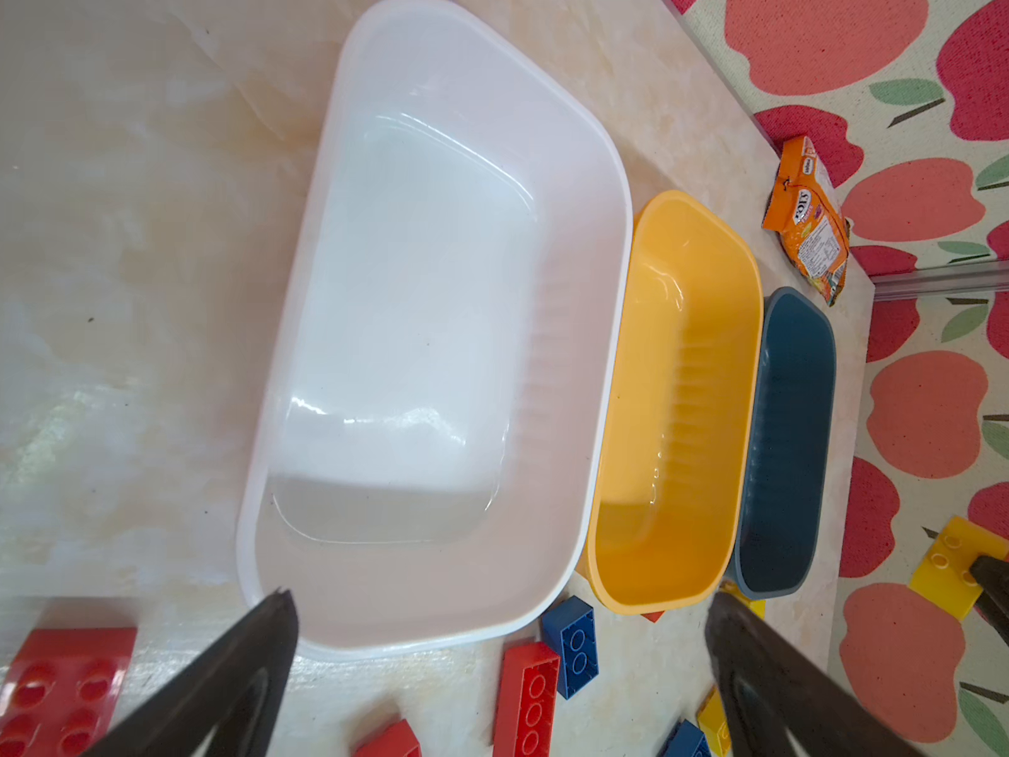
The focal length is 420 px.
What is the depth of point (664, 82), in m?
0.36
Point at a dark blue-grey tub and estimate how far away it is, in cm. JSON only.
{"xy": [796, 369], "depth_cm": 44.7}
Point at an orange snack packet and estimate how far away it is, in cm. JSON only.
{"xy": [805, 219], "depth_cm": 46.8}
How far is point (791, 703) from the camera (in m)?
0.07
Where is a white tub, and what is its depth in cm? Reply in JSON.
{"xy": [418, 492], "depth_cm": 23.7}
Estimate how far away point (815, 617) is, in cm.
59.1
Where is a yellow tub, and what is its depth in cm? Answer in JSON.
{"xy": [670, 474], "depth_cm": 36.0}
